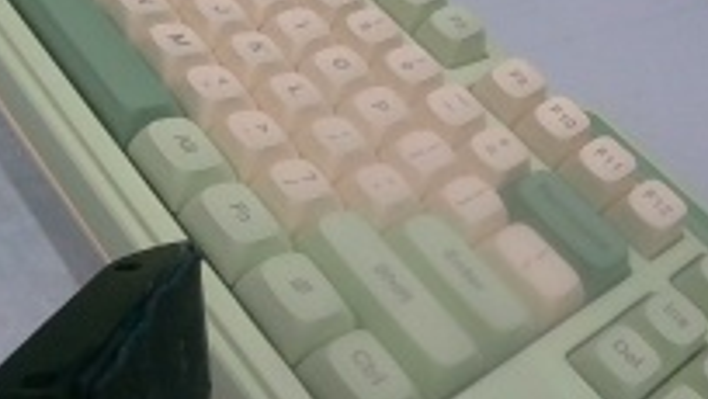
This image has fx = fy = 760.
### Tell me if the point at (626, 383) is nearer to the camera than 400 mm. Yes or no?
Yes.

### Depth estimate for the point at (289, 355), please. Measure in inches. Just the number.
6.1

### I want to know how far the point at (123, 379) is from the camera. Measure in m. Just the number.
0.073

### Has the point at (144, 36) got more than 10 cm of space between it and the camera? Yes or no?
Yes.

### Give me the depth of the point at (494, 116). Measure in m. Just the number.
0.225

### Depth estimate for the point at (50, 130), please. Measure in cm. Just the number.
18.9

